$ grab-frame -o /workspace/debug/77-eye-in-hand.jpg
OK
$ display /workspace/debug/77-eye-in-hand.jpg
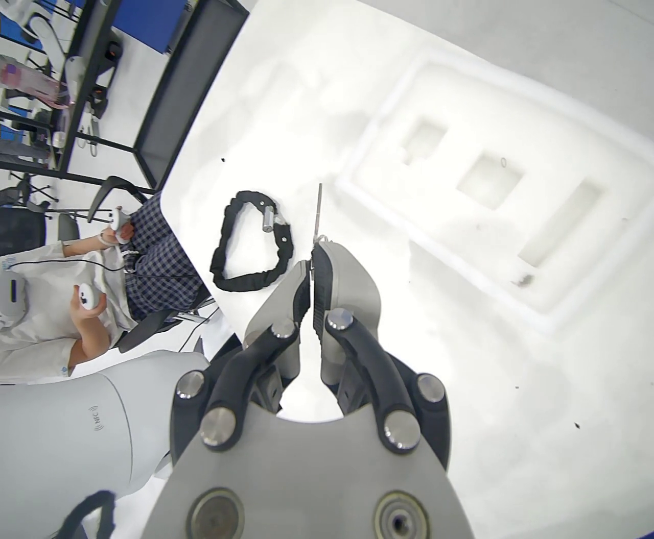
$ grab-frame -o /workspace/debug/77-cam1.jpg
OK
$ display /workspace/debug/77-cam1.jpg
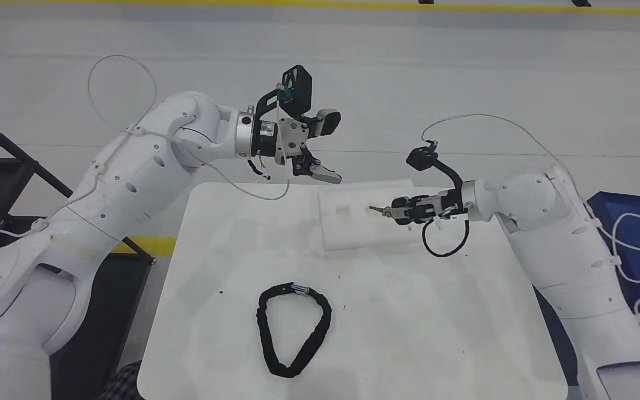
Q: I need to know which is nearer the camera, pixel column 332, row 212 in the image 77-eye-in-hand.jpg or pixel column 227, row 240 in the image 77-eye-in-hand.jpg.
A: pixel column 332, row 212 in the image 77-eye-in-hand.jpg
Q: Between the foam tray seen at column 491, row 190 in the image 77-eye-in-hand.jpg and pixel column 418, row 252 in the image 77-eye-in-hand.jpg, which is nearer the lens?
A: foam tray seen at column 491, row 190 in the image 77-eye-in-hand.jpg
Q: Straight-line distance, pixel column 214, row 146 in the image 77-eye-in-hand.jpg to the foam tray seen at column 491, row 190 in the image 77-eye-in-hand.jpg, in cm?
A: 54.5
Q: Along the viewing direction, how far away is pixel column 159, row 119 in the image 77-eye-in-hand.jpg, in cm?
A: 106.2
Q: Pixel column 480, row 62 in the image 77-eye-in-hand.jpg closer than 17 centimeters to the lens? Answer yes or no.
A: no
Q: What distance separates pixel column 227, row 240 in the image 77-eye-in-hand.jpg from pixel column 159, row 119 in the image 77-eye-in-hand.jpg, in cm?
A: 96.8
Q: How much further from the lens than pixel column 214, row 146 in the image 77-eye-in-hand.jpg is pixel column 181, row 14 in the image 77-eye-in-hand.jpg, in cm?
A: 85.8
